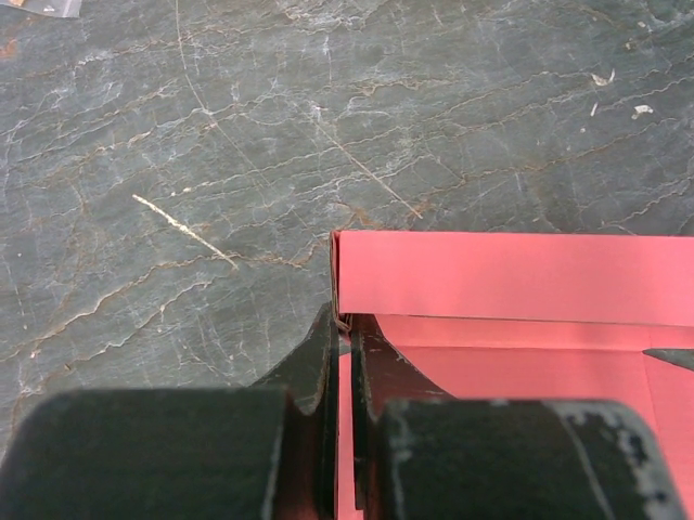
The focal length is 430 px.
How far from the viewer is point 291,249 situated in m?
0.20

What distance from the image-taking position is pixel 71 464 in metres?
0.03

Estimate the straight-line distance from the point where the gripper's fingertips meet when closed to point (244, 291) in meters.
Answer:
0.07

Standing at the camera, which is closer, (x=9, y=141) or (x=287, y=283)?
(x=287, y=283)

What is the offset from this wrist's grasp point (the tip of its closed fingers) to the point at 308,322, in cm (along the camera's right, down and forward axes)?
(-1.8, 0.8, 4.0)

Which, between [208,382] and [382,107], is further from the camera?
[382,107]

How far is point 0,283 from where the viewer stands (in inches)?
8.10

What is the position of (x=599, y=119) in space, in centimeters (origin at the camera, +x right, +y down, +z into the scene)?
(12.0, -6.9, 20.5)

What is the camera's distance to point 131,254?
0.672 ft

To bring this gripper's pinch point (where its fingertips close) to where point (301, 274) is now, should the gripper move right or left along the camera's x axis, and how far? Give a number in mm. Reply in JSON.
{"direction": "left", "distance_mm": 21}

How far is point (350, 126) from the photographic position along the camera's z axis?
0.21 metres

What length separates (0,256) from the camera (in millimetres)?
210

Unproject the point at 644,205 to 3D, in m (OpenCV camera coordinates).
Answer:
(0.133, -0.025, 0.192)

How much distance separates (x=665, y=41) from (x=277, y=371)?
254mm

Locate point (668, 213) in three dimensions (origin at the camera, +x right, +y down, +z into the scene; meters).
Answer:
(0.142, -0.021, 0.190)

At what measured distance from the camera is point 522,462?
3.0cm

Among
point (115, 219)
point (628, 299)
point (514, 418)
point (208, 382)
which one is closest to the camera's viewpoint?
point (514, 418)

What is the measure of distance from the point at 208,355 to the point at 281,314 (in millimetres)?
37

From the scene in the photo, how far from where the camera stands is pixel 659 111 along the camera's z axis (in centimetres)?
20.5

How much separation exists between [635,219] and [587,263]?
108mm

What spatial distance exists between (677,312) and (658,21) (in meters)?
0.20

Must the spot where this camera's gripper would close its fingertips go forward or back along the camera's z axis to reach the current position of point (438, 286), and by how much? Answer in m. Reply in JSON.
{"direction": "back", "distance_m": 0.041}

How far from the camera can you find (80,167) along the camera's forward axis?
221 millimetres

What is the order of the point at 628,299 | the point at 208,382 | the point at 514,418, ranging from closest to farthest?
the point at 514,418 → the point at 628,299 → the point at 208,382

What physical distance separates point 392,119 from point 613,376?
0.506ft

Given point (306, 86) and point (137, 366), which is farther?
point (306, 86)

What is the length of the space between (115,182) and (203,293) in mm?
79
